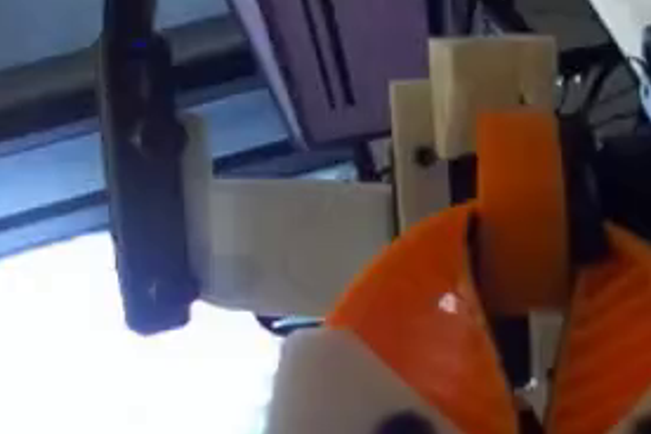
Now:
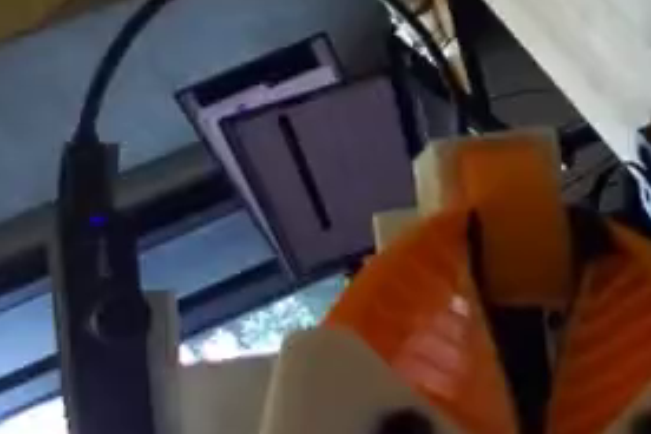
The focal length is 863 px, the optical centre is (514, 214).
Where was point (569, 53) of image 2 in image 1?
out of view
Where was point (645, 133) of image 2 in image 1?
out of view
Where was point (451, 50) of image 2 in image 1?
out of view
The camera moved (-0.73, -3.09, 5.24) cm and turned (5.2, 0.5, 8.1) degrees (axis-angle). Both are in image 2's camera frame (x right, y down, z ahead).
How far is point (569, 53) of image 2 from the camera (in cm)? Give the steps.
Same point in image 1: out of view, so can't triangulate
Depth by eye ≈ 61.9 cm
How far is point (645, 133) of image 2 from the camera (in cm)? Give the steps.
Same point in image 1: out of view, so can't triangulate
Depth by eye ≈ 53.0 cm
